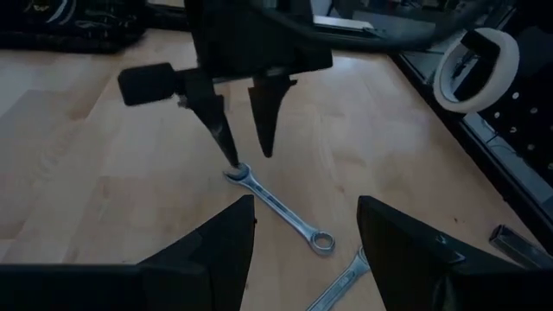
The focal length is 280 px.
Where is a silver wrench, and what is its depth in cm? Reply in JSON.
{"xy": [243, 178], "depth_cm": 30.5}
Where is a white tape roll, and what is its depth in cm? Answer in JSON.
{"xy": [505, 68], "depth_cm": 30.3}
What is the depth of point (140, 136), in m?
0.328
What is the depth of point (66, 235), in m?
0.234
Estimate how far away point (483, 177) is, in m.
0.377
